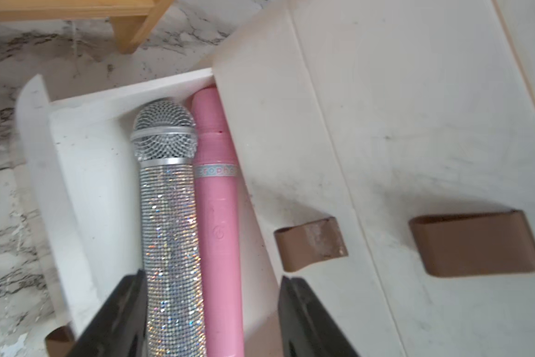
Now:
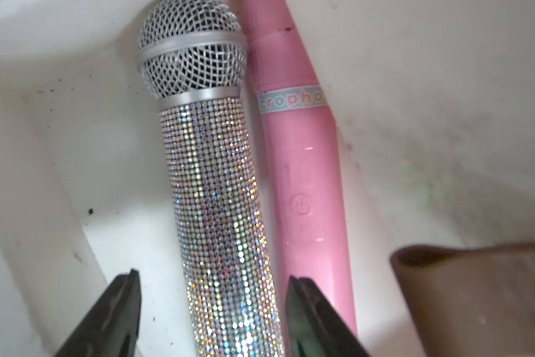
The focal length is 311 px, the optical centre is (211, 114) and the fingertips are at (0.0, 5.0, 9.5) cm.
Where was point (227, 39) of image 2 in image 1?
[191, 132]
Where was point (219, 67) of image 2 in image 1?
[187, 147]
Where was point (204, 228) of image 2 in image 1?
[165, 240]
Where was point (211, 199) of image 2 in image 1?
[171, 223]
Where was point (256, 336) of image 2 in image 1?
[187, 308]
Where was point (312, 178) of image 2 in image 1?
[225, 217]
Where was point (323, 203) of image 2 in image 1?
[230, 233]
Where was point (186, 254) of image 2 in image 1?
[151, 253]
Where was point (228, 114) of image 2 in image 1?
[185, 173]
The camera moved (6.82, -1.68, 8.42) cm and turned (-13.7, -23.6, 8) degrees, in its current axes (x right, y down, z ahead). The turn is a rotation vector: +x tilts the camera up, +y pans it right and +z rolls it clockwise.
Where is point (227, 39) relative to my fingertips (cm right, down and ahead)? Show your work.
Match in image 1: (191, 132)
Lens distortion: small
Without the rotation = (191, 132) rotated by (13.7, 23.6, -8) degrees = (322, 48)
Disparity in x = 322 − 227 = 95 px
Pixels from centre = 322 − 211 = 111 px
Depth = (focal length × move right − pixels from centre × move ahead) ÷ disparity = (311 × 6.82 − 111 × 8.42) ÷ 95 = (2121.02 − 934.62) ÷ 95 = 1186.4 ÷ 95 = 12.5 cm
Right of the camera ≈ 0.6 cm
Down from the camera ≈ -2.8 cm
Offset = (right, down, depth) − fingertips = (0.6, -2.8, 12.5) − (0.0, 5.0, 9.5) = (0.6, -7.8, 3.0) cm
Is that point where the fingertips would close? no
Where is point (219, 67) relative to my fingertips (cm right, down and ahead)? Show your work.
Match in image 1: (187, 147)
Lens distortion: small
Without the rotation = (187, 147) rotated by (13.7, 23.6, -8) degrees = (319, 65)
Disparity in x = 319 − 219 = 100 px
Pixels from centre = 319 − 211 = 108 px
Depth = (focal length × move right − pixels from centre × move ahead) ÷ disparity = (311 × 6.82 − 108 × 8.42) ÷ 100 = (2121.02 − 909.36) ÷ 100 = 1211.66 ÷ 100 = 12.1 cm
Right of the camera = (x − centre x) × depth ÷ focal length = (219 − 211) × 12.1 ÷ 311 = 0.3 cm
Down from the camera = (y − centre y) × depth ÷ focal length = (67 − 114) × 12.1 ÷ 311 = -1.8 cm
Offset = (right, down, depth) − fingertips = (0.3, -1.8, 12.1) − (0.0, 5.0, 9.5) = (0.3, -6.8, 2.6) cm
Is that point where the fingertips would close? no
